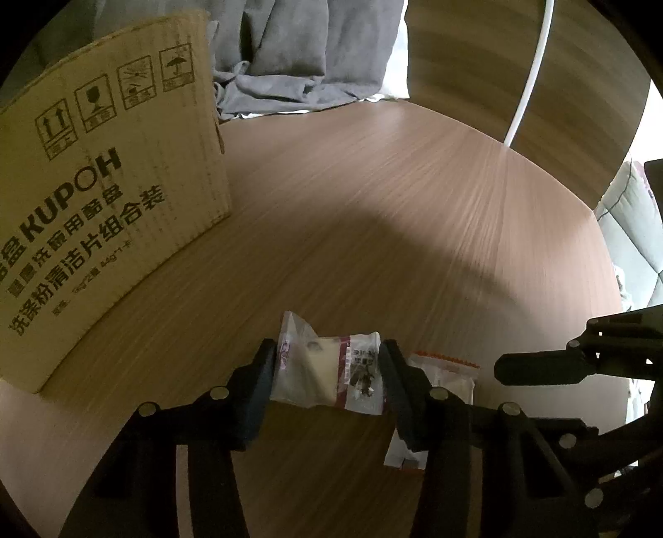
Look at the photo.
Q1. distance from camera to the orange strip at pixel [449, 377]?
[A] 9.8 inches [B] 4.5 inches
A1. B

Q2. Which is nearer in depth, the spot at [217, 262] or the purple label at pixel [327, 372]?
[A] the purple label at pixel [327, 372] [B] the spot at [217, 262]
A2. A

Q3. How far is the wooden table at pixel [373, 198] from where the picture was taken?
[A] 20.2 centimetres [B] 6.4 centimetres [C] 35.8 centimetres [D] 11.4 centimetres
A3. A

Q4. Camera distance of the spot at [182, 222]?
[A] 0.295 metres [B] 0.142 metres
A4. B

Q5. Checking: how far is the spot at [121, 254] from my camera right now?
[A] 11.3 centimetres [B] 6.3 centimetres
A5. A

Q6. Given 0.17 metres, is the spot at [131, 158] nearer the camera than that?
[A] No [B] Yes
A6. B

